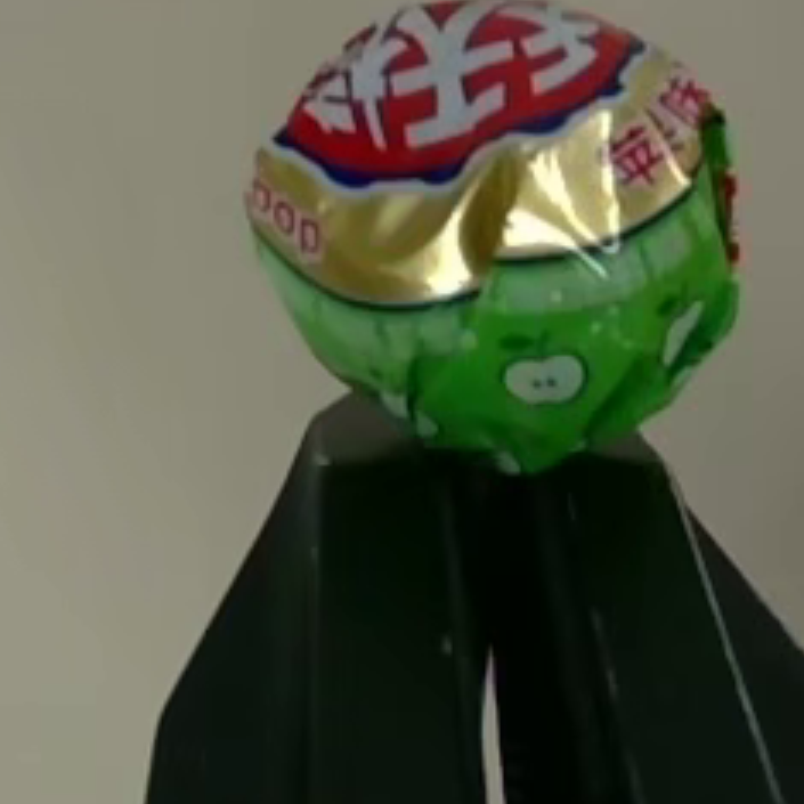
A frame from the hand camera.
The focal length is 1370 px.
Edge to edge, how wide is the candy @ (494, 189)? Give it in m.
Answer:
Close to 0.028 m.
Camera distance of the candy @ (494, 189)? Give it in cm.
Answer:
Around 7.2 cm.
